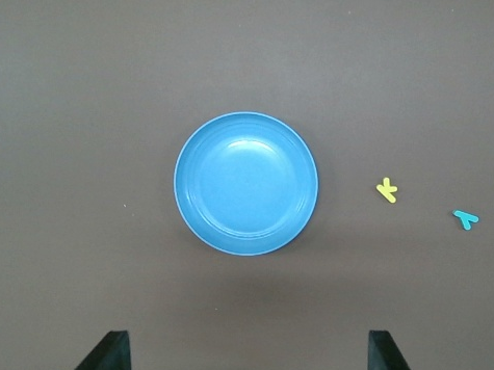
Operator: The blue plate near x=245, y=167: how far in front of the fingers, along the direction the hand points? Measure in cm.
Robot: 40.8
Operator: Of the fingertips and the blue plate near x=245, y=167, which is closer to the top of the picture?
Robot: the blue plate near x=245, y=167
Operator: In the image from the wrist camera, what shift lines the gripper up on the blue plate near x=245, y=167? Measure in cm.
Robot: 3.2 to the left, 5.4 up
